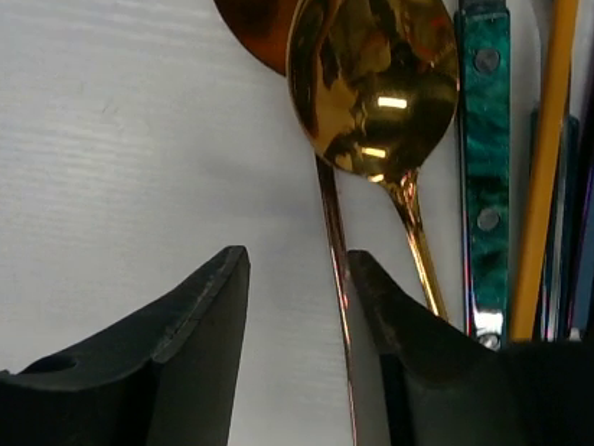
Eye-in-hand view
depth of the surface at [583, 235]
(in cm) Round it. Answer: 16 centimeters from the camera.
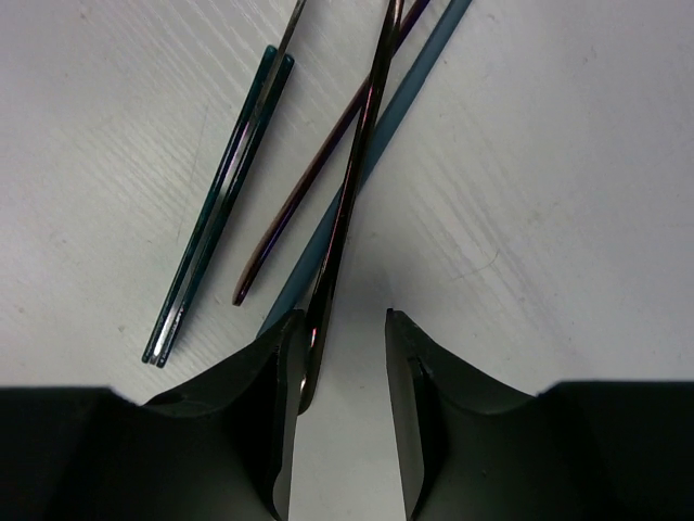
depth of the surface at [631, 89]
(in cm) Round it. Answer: 12 centimeters from the camera.
